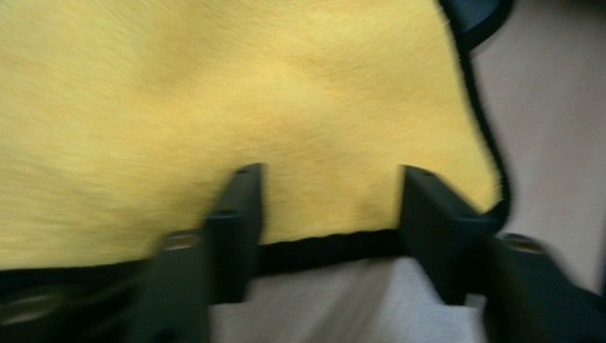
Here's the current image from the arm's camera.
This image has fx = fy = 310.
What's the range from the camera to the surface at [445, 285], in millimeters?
74mm
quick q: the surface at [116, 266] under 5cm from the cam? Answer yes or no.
no
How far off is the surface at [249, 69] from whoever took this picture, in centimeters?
14.6cm
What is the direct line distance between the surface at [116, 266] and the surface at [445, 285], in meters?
0.091m
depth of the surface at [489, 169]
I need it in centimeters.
14.3cm
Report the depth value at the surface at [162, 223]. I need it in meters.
0.097m
